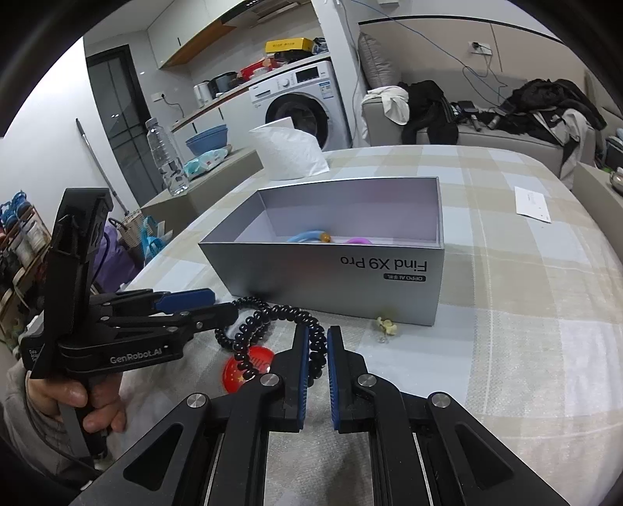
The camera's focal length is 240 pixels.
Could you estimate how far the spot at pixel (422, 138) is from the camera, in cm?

95.9 centimeters.

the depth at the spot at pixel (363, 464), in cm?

9.2 centimeters.

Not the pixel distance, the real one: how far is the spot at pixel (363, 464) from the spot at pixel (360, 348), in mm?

75 millimeters.

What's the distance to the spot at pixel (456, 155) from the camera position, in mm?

373 millimeters.

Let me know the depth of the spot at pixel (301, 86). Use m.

1.134 meters.

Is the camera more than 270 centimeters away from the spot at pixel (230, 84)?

No.

